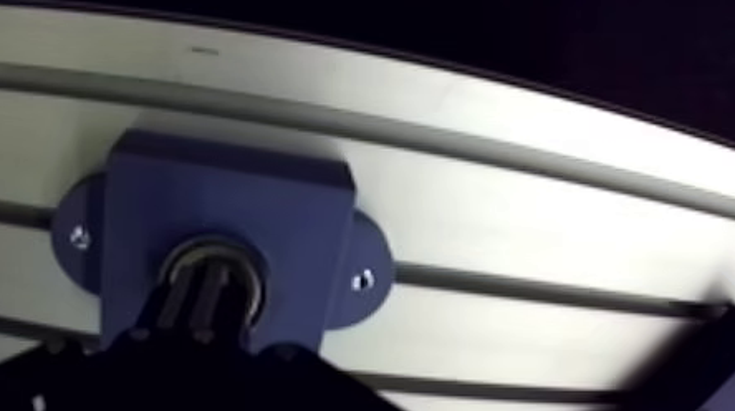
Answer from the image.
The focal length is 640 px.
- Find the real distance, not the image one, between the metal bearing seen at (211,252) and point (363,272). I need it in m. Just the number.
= 0.056
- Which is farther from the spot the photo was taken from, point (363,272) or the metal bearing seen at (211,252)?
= point (363,272)
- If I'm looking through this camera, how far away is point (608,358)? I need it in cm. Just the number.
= 25.9
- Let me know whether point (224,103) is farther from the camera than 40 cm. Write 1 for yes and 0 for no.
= 0
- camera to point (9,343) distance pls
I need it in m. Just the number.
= 0.220
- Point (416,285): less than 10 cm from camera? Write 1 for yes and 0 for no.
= 0
